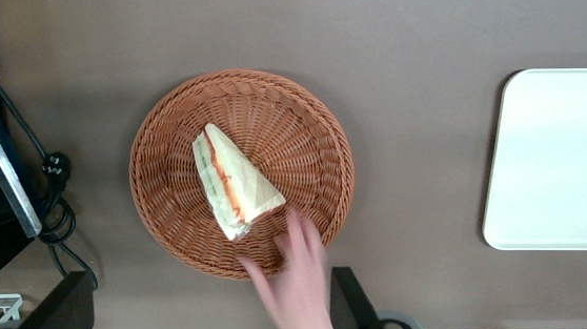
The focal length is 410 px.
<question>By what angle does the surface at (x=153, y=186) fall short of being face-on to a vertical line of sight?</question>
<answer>61°</answer>
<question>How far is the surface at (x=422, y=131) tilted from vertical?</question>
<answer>90°</answer>
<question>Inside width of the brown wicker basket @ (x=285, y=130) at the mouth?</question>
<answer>0.272 meters</answer>
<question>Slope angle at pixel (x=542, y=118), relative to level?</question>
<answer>0°</answer>
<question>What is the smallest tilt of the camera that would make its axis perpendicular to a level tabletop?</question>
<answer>20°</answer>
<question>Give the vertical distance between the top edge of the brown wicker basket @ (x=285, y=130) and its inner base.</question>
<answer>0.045 meters</answer>
